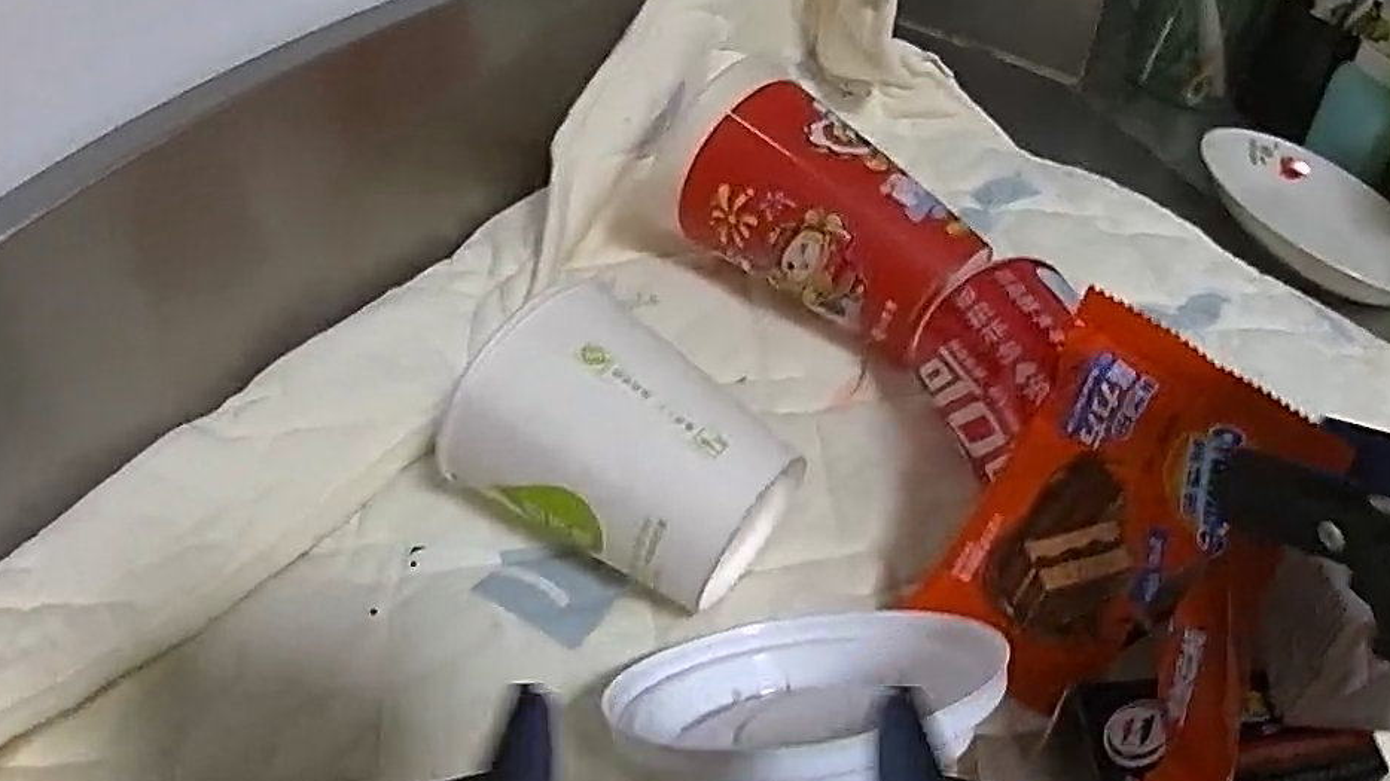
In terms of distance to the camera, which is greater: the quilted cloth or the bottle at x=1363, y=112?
The bottle is more distant.
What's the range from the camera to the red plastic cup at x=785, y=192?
0.315 meters or so.
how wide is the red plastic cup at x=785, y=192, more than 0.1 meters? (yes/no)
no
